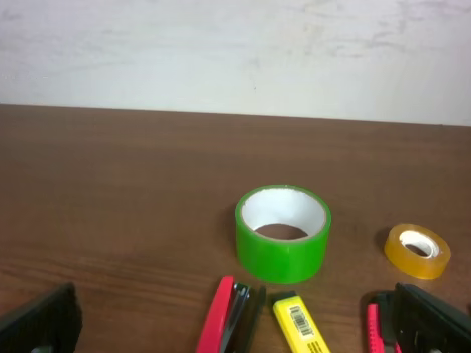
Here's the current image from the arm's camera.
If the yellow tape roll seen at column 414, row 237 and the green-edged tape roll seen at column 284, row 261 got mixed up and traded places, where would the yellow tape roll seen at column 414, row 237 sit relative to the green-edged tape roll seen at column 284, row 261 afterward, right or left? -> left
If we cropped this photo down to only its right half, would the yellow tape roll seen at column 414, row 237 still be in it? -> yes
